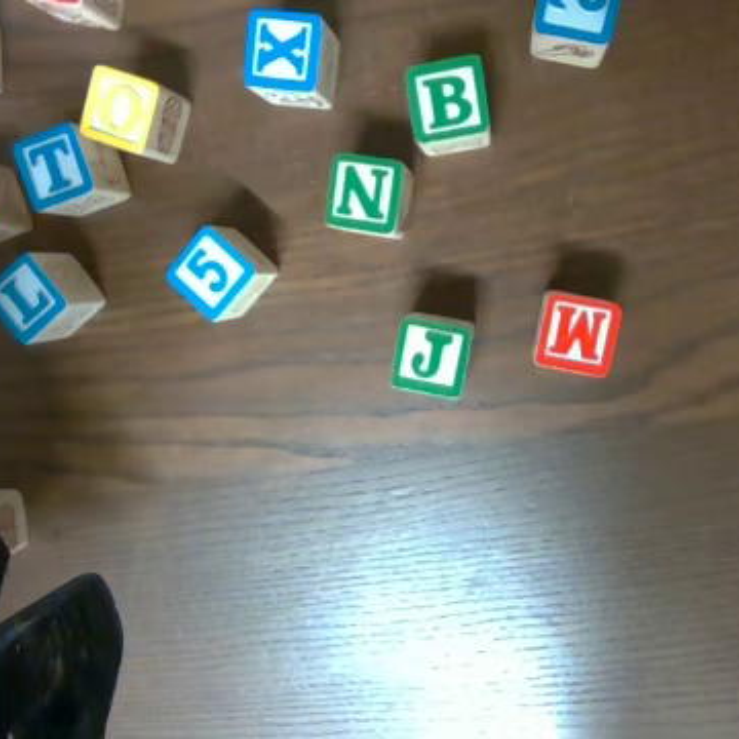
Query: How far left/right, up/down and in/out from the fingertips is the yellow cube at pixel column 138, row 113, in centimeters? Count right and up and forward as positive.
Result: -12.4, 5.3, 21.9
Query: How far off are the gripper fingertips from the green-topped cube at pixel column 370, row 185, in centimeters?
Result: 20.6
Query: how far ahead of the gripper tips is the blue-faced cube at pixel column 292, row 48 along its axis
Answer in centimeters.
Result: 22.0
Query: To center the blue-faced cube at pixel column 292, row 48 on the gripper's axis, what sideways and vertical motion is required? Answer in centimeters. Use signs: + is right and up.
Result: -5.8, 7.7
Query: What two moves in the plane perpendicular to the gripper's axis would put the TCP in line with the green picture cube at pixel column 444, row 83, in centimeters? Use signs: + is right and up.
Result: 0.2, 6.4
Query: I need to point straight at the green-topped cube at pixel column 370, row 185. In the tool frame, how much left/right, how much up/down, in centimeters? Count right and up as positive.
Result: -2.7, 2.6
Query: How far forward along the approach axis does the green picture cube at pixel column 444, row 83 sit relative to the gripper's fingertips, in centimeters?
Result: 21.0
